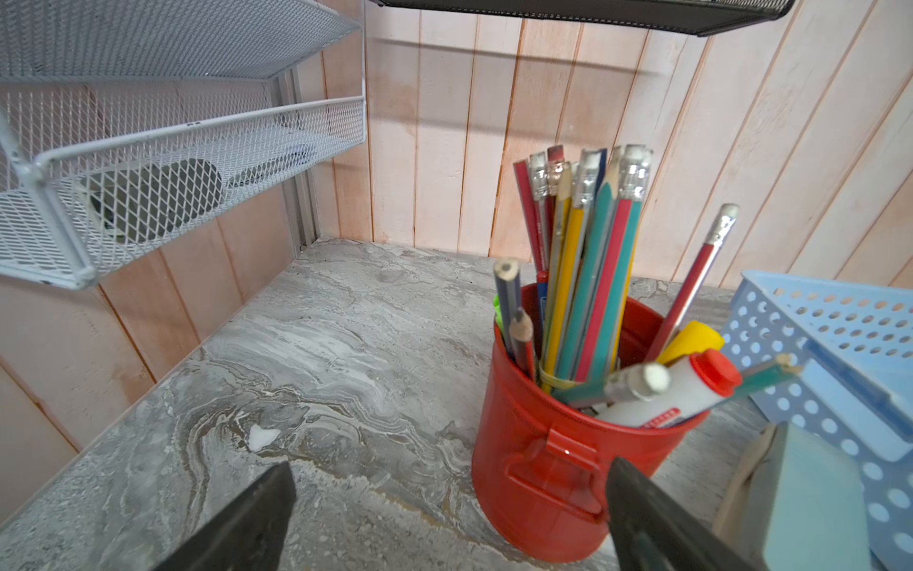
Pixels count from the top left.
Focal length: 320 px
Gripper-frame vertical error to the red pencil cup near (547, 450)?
Down by 0.025m.
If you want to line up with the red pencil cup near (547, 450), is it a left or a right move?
Right.
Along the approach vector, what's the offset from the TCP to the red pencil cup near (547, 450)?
0.026m.
